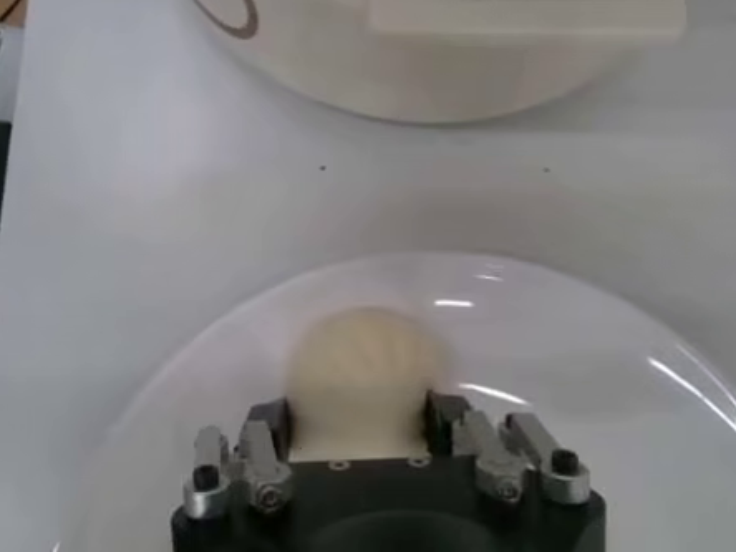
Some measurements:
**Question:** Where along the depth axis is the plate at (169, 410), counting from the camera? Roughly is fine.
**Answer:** Approx. 8 in

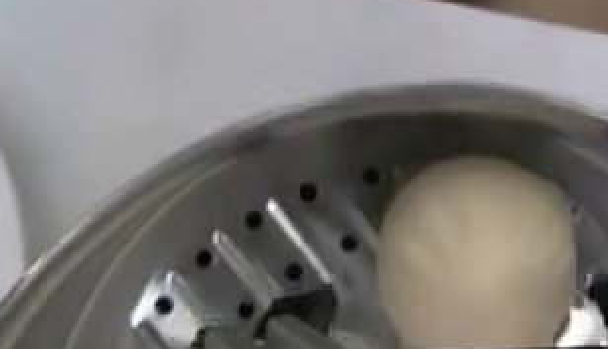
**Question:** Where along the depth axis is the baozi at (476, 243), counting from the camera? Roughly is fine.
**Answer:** Approx. 8 in

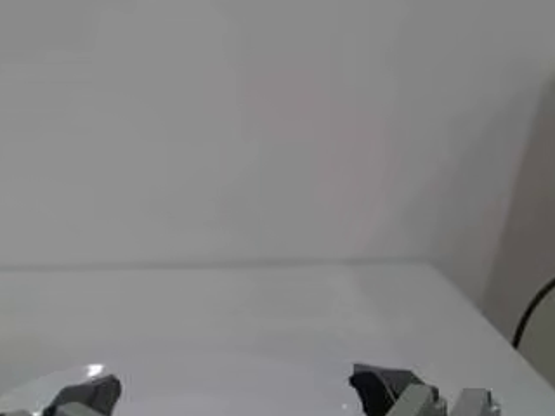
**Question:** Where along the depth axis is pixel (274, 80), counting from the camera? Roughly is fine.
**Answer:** Approx. 23 in

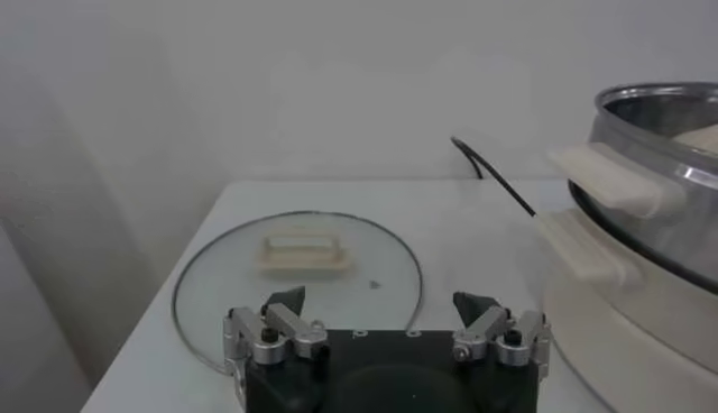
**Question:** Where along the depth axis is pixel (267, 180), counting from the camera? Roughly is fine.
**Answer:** Approx. 26 in

